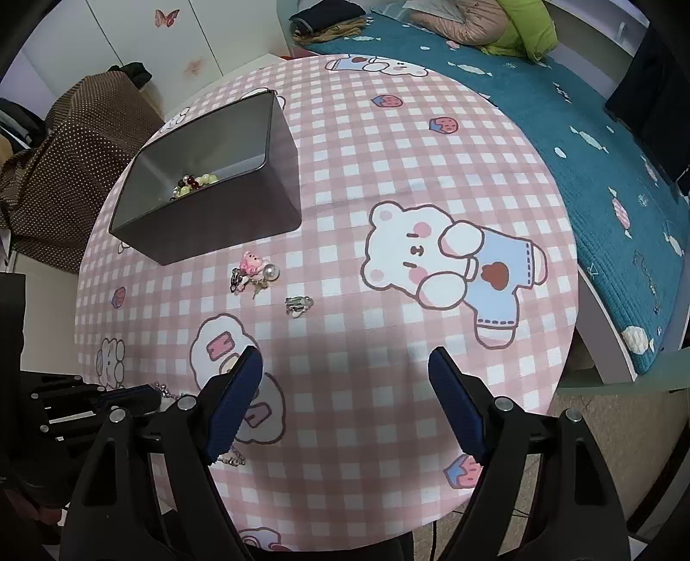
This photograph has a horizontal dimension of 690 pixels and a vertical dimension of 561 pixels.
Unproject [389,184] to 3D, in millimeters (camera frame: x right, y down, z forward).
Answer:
(34, -74, 192)

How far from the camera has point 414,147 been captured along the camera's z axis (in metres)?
0.202

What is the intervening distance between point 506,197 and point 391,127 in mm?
120

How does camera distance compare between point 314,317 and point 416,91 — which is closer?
point 314,317

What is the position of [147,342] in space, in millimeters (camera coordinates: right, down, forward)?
(-170, 53, 180)

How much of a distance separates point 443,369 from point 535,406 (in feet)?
0.332

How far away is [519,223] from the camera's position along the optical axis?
16.7cm

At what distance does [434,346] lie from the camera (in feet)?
0.494

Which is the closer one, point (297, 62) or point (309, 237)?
point (309, 237)

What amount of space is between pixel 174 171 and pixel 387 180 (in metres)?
0.206

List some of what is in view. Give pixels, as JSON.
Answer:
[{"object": "brown dotted cover", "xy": [73, 164]}, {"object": "teal bed", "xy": [604, 173]}]

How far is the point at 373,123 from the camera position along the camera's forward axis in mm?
218

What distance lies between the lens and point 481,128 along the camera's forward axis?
0.202 m

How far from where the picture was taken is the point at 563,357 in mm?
131

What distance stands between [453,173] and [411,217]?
0.058m

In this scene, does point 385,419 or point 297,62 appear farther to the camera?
point 297,62

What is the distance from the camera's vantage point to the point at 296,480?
13.4 cm

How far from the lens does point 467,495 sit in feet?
0.374
